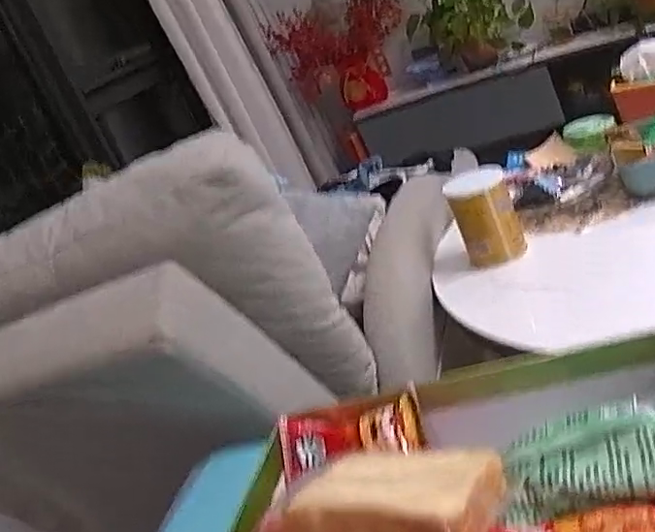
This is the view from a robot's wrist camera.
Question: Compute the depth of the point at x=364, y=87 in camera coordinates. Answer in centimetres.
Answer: Roughly 244.3 centimetres from the viewpoint.

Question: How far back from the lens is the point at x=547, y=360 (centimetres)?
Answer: Roughly 42.1 centimetres from the viewpoint.

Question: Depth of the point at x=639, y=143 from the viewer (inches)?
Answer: About 38.6 inches.

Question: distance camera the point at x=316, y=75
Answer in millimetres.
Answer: It's roughly 2482 millimetres from the lens.

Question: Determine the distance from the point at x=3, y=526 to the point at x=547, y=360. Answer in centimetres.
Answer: I get 117.0 centimetres.

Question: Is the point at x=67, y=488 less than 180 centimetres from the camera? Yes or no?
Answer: yes

